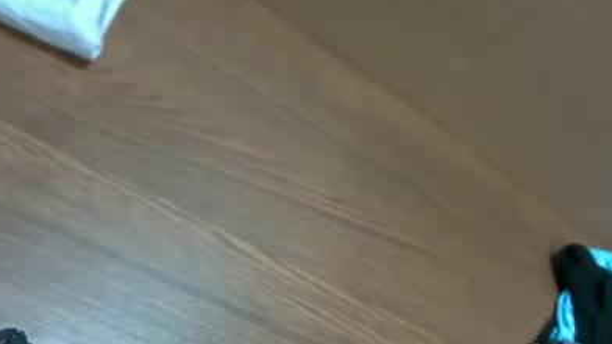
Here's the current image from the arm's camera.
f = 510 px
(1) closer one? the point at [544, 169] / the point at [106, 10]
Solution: The point at [106, 10].
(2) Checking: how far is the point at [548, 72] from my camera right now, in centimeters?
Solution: Around 75.8 cm.
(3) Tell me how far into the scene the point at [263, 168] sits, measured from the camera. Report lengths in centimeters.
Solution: Around 61.9 cm.
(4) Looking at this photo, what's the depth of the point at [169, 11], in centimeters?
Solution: Around 63.4 cm.
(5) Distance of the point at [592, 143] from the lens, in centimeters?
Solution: Around 85.4 cm.
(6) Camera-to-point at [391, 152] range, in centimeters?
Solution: Around 77.8 cm.
